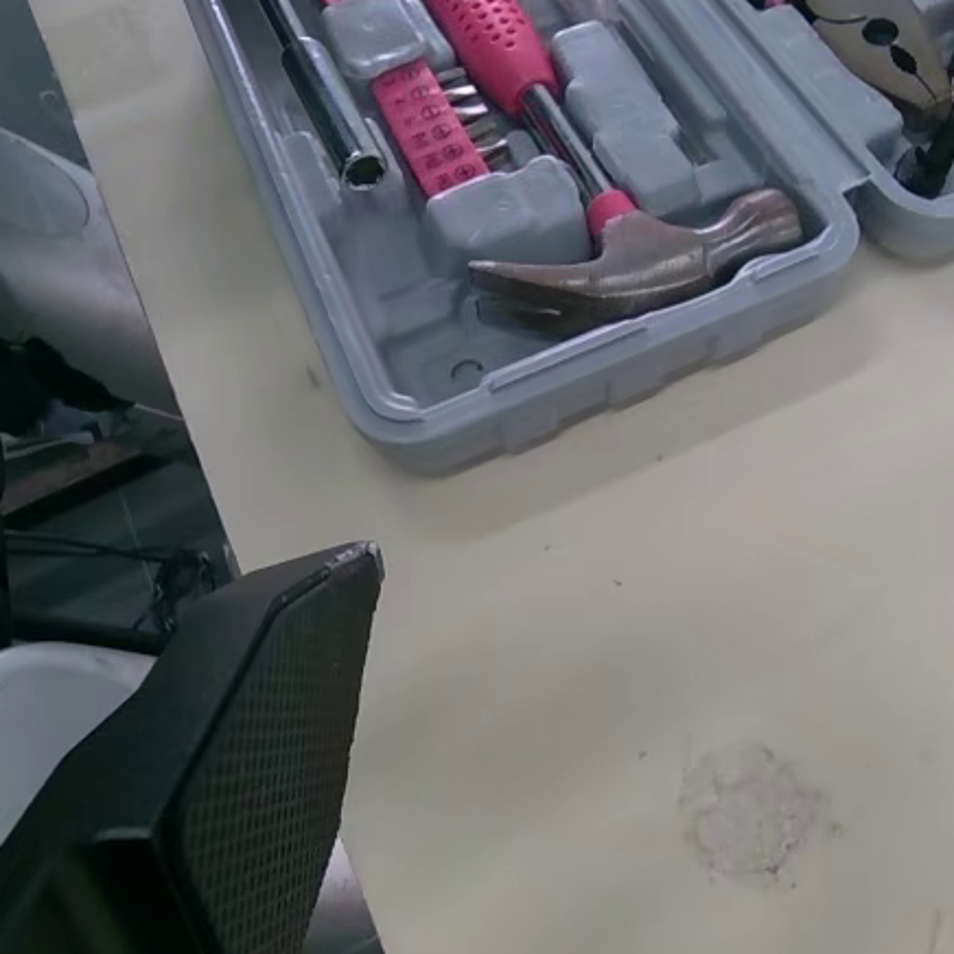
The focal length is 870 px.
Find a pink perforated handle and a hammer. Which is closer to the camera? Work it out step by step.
Pink perforated handle: pixel (478, 7), depth ≈ 23.3 cm
Hammer: pixel (653, 263), depth ≈ 19.1 cm
Depths: 19.1 < 23.3
Closer: hammer
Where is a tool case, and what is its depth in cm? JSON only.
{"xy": [710, 99], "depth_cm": 21.7}
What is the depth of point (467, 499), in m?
0.183
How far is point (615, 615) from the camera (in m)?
0.170
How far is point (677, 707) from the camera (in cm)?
16.2
